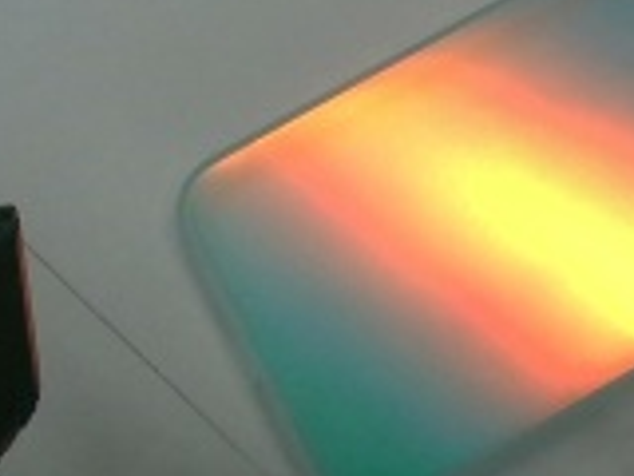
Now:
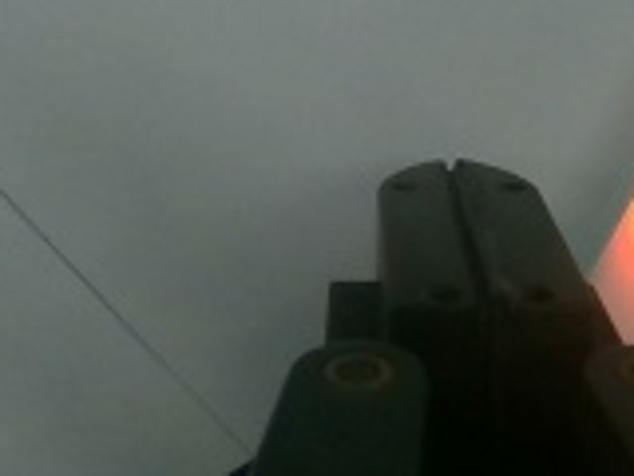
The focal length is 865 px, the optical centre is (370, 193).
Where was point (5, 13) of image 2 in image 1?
[121, 207]
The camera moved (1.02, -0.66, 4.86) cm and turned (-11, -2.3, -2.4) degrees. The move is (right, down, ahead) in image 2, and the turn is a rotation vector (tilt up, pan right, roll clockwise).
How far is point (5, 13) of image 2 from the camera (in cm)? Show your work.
Same point in image 1: (121, 207)
Lens distortion: small
Corrected for the turn = (121, 207) rotated by (11, 2.3, 2.4) degrees = (158, 30)
Disparity in x = 158 - 5 = 153 px
Pixels from centre = 158 - 370 = -212 px
Depth = (focal length * move right - pixels from centre * move ahead) / disparity = (865 * 1.02 - (-212) * 4.86) / 153 = (882.3 - (-1030.32)) / 153 = 1912.62 / 153 = 12.5 cm
